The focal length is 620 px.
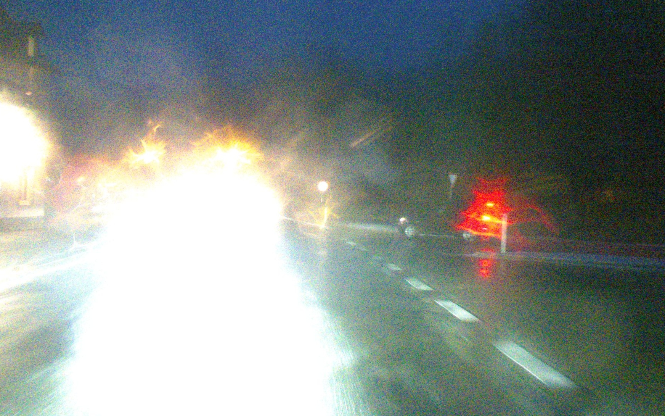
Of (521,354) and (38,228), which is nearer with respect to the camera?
(521,354)

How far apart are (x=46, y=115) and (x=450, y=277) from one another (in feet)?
107

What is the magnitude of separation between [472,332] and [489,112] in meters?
32.1

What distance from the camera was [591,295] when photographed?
10.9 metres

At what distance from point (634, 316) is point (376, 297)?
383cm

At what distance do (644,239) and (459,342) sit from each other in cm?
2647

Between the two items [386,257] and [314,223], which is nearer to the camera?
[386,257]

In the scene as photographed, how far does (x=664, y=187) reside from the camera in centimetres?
2937

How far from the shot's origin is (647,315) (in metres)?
8.85

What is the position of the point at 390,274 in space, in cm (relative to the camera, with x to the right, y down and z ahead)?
(128, 139, 1351)

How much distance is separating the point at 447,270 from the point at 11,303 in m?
8.95

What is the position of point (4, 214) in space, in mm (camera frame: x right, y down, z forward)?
(-18501, 354, 34725)

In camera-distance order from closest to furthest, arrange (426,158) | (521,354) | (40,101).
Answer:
1. (521,354)
2. (426,158)
3. (40,101)

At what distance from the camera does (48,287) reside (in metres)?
11.8

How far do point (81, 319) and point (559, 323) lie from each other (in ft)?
20.9

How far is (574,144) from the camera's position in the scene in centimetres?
3818

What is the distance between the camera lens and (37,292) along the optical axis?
425 inches

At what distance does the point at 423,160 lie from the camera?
103 feet

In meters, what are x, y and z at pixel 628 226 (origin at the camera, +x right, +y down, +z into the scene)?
(15.62, 0.93, 32.49)

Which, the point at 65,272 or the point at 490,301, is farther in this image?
the point at 65,272

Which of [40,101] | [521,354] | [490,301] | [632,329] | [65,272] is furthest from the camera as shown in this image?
[40,101]

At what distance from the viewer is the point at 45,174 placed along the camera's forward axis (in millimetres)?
37968

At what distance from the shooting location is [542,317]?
27.9 ft
